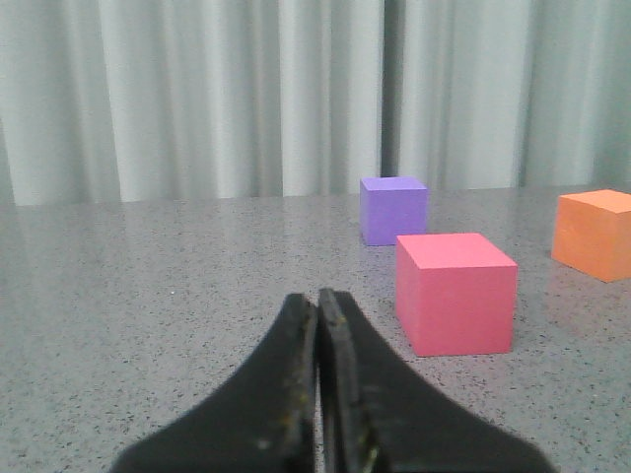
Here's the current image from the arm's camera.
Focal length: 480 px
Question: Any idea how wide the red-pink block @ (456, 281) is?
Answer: 80 millimeters

